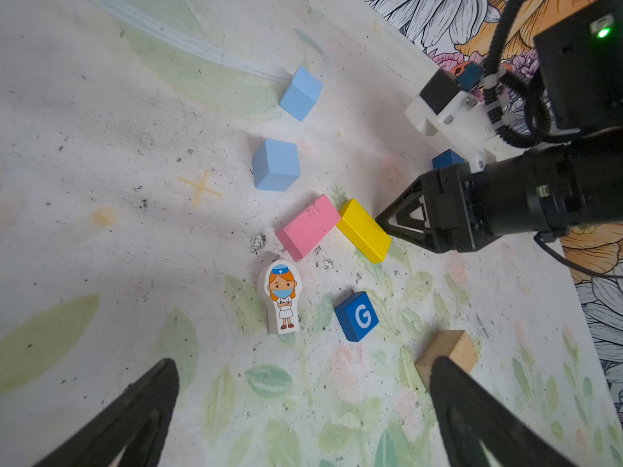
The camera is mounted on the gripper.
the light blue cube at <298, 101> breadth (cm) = 2.8
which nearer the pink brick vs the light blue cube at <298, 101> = pink brick
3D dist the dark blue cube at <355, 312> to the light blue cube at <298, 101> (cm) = 19.7
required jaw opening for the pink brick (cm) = 2.8
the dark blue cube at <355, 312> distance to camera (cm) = 22.6
